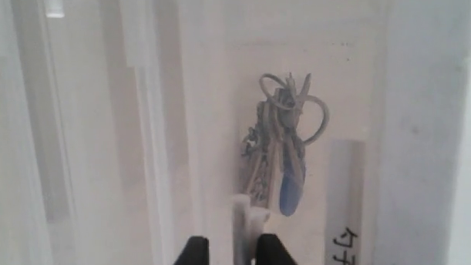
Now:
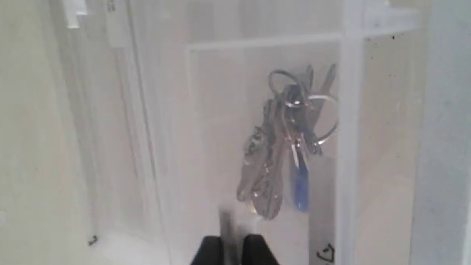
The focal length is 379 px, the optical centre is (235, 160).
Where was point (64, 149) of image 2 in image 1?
out of view
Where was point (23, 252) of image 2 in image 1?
out of view
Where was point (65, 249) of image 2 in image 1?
out of view
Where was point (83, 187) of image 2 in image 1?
out of view
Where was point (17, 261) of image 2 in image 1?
out of view
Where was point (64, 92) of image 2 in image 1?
out of view
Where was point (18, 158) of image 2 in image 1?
out of view
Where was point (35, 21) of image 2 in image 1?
out of view
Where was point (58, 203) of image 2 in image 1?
out of view
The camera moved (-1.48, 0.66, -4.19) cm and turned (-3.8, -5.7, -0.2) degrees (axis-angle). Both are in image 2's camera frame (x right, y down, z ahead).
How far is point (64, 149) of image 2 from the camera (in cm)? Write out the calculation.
In image 1: out of view, so can't triangulate
Depth ≈ 25.6 cm
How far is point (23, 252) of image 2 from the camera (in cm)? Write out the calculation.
In image 1: out of view, so can't triangulate
Depth ≈ 24.3 cm
